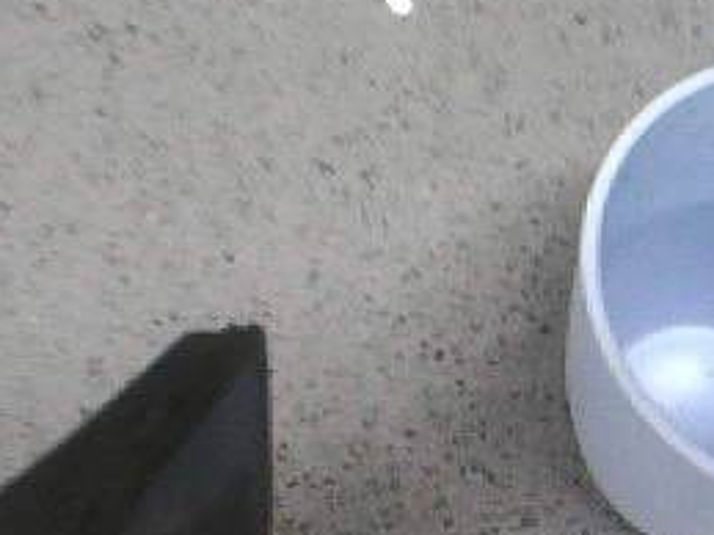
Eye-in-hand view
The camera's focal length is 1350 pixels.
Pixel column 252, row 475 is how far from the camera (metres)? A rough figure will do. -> Pixel column 252, row 475 sits about 0.11 metres away.
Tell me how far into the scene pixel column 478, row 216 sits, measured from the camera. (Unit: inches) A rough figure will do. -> It's 13 inches away.
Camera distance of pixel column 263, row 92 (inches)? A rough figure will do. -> It's 14 inches away.
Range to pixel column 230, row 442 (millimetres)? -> Somewhere near 104 millimetres.
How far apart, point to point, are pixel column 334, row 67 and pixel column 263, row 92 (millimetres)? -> Close to 19 millimetres.
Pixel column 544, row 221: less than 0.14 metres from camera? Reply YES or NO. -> NO
